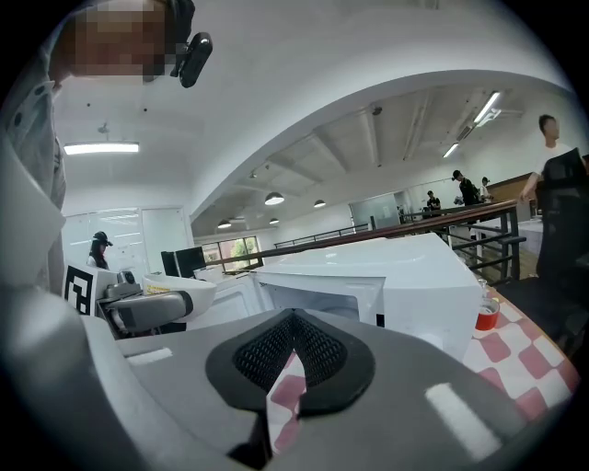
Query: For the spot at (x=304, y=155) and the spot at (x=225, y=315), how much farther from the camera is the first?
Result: 3.85 m
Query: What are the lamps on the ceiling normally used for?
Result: They are used to light up the room.
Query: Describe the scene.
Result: A wide fisheye view shows a bright indoor space with white walls, ceiling lights and a railing. A gripper is in the foreground near a white box-like appliance and a checkered cloth. Several people are in the room, some of them in the background beyond the railing.
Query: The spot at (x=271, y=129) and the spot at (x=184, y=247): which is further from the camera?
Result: The spot at (x=184, y=247)
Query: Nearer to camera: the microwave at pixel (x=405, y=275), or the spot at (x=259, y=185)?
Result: The microwave at pixel (x=405, y=275)
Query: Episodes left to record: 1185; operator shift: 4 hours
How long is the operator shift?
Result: The operator shift is 4 hours.
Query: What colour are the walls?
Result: White
